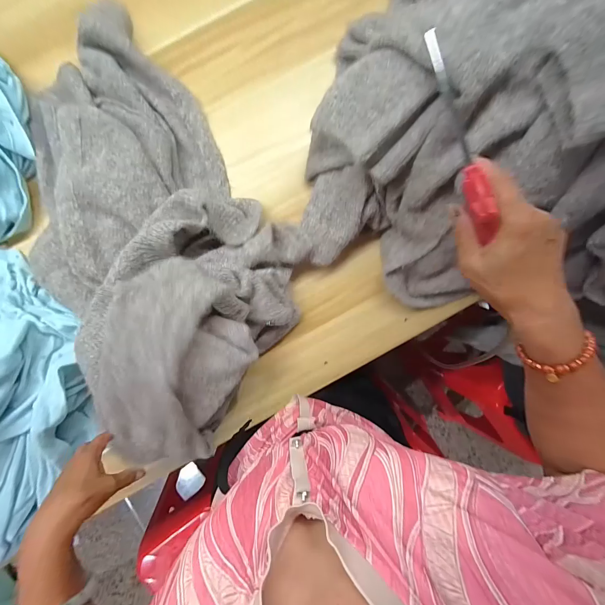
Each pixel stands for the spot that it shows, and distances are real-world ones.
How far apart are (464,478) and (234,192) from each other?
53.5cm

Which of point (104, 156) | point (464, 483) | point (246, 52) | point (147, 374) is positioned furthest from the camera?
point (246, 52)

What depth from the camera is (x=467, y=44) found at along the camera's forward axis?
32.2cm

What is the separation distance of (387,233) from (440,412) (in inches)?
43.38

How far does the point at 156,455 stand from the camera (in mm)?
480

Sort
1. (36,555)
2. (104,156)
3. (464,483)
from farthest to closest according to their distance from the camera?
(104,156), (36,555), (464,483)

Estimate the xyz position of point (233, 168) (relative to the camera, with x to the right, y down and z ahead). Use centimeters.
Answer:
(-12.8, -24.9, 54.8)

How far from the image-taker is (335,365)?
0.58 m

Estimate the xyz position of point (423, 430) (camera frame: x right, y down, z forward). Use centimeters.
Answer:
(49.6, 52.6, 121.4)

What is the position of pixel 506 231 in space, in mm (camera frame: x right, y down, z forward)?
(167, -58, 242)

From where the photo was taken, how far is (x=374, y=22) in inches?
19.47

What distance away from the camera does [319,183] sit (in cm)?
51.6

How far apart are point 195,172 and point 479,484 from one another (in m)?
0.59

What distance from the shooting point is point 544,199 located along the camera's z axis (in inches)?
14.57

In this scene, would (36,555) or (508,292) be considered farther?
(36,555)

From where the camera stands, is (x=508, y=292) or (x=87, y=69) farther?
(x=87, y=69)

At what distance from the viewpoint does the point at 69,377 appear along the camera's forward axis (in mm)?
501

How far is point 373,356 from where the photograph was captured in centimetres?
58.3

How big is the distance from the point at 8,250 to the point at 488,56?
0.78 m

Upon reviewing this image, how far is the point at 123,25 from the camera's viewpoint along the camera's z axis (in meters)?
0.49

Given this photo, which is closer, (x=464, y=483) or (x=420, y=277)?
(x=464, y=483)

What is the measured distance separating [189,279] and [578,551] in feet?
1.49

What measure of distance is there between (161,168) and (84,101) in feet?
0.51
